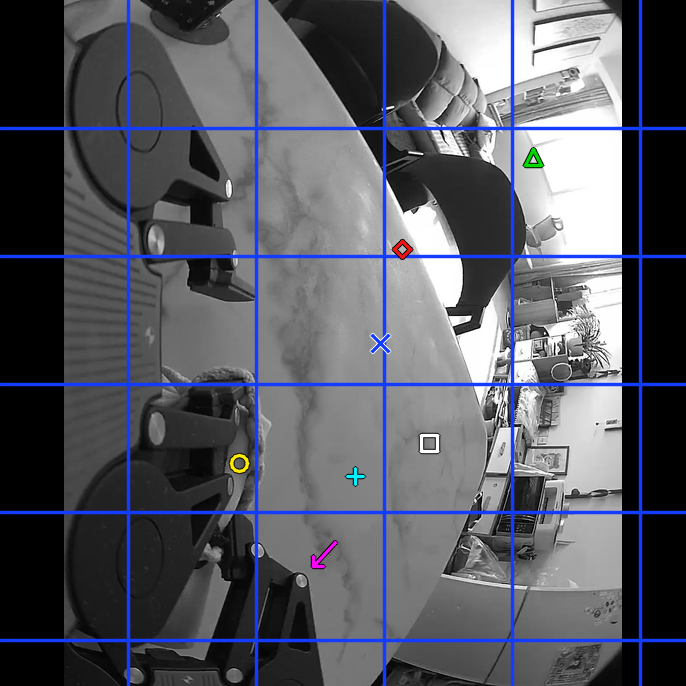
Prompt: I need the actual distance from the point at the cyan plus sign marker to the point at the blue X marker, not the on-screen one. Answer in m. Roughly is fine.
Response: About 0.12 metres.

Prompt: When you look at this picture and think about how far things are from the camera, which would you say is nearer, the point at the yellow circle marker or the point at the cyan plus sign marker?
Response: The point at the yellow circle marker.

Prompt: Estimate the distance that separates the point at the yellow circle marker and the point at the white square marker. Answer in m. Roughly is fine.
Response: About 0.26 metres.

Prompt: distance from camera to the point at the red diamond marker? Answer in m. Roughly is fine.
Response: About 0.34 metres.

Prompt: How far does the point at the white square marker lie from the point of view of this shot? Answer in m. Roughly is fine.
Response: About 0.32 metres.

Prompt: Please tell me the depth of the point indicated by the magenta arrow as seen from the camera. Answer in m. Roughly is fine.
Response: About 0.19 metres.

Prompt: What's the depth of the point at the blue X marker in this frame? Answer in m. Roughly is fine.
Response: About 0.28 metres.

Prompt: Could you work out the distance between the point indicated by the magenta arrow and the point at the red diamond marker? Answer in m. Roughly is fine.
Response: About 0.32 metres.

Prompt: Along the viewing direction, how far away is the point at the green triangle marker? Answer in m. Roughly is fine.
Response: About 3.22 metres.

